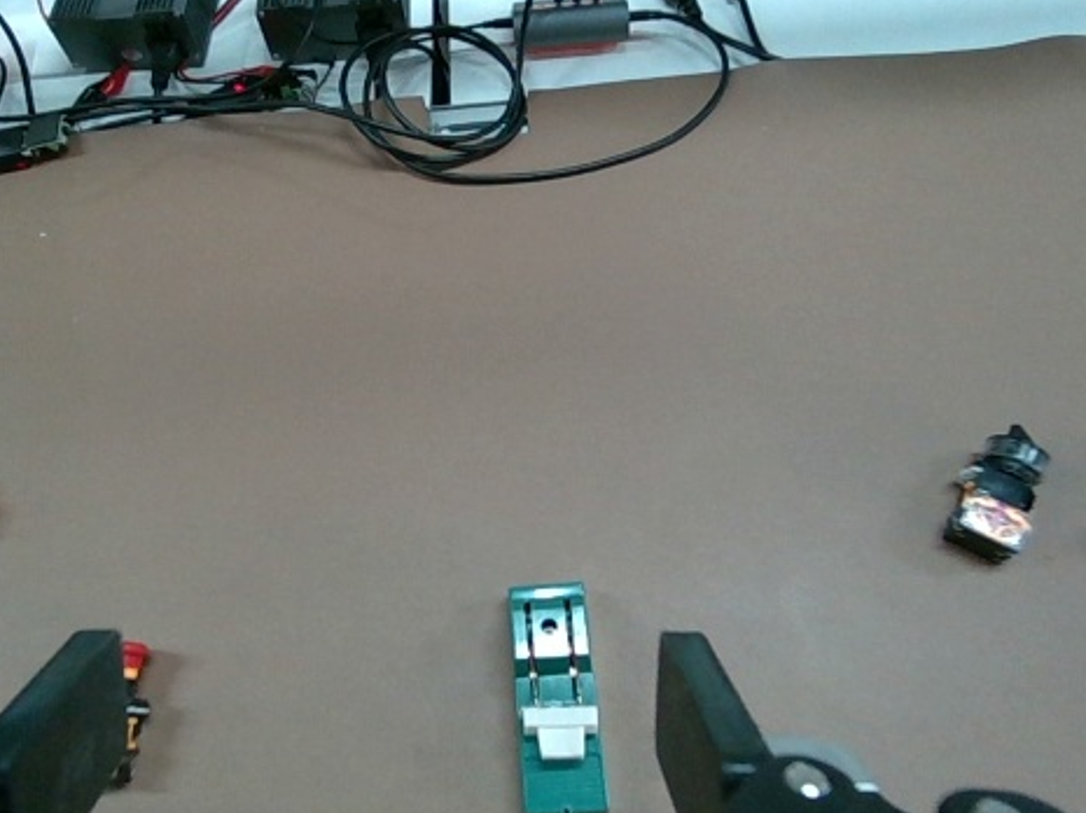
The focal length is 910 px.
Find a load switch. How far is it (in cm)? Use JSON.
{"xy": [552, 697], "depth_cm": 47.4}
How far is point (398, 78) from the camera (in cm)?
74.4
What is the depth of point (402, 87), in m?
0.739
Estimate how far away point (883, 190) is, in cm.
64.4
